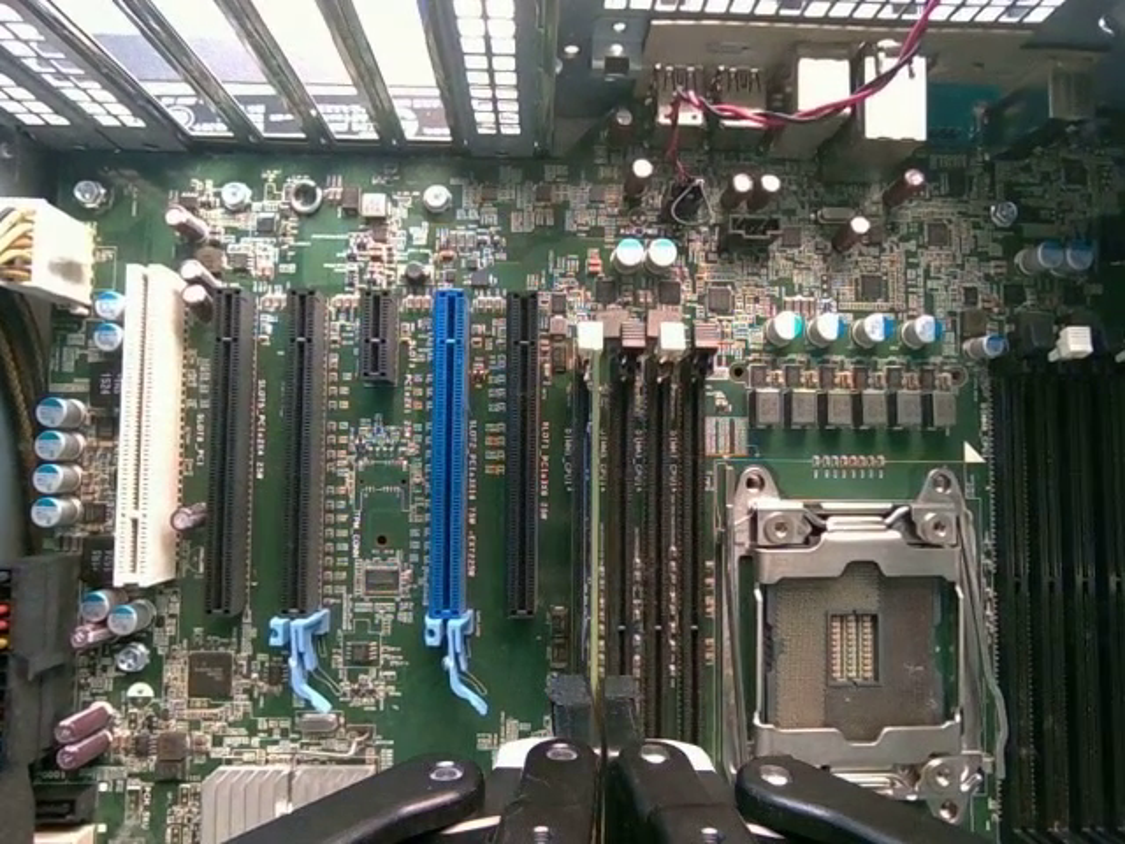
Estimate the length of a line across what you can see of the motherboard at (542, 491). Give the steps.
Actual size ≈ 27.6 cm
Opposite edges: (42, 495), (995, 489)
Size in pixels = √((995 - 42)² + (495 - 489)²) = 953 px
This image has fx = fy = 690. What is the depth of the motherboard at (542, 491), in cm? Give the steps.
Distance = focal length · actual size / size in pixels = 690 · 27.6 / 953 = 20.0 cm
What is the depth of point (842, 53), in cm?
18.1
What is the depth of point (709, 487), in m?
0.203
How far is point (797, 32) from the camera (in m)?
0.176
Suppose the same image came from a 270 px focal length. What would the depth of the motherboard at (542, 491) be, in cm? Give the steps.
Distance = focal length · actual size / size in pixels = 270 · 27.6 / 953 = 7.8 cm
